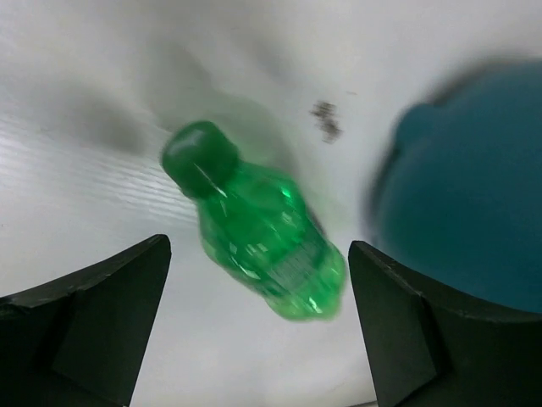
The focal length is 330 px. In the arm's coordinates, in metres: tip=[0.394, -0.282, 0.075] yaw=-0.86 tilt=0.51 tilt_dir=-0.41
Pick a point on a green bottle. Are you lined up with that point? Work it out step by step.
Green bottle: pixel (255, 222)
Spot straight below the gripper: (253, 237)
Gap right in the image ≈ 0.002 m
Gap up in the image ≈ 0.007 m
Image right, in the arm's axes = (cos(yaw), sin(yaw)) = (cos(-0.86), sin(-0.86)) = (0.652, -0.758)
Image up, in the arm's axes = (-sin(yaw), cos(yaw)) = (0.758, 0.652)
Move = gap right · image right + gap up · image up = 0.002 · (0.652, -0.758) + 0.007 · (0.758, 0.652) = (0.007, 0.003) m
Target = tip + move = (0.394, -0.282) + (0.007, 0.003) = (0.401, -0.279) m
Distance to move = √(0.007² + 0.003²) = 0.008 m
Lined up (within 0.02 m)? 0.008 < 0.02, so yes
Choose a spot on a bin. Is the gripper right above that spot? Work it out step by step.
Bin: pixel (474, 213)
Spot straight below the gripper: (253, 237)
Gap right in the image ≈ 0.104 m
Gap up in the image ≈ 0.003 m
Image right, in the arm's axes = (cos(yaw), sin(yaw)) = (cos(-0.86), sin(-0.86)) = (0.652, -0.758)
Image up, in the arm's axes = (-sin(yaw), cos(yaw)) = (0.758, 0.652)
Move = gap right · image right + gap up · image up = 0.104 · (0.652, -0.758) + 0.003 · (0.758, 0.652) = (0.070, -0.077) m
Target = tip + move = (0.394, -0.282) + (0.070, -0.077) = (0.464, -0.359) m
Distance to move = √(0.070² + (-0.077)²) = 0.104 m
Lined up (within 0.02 m)? 0.104 ≥ 0.02, so no
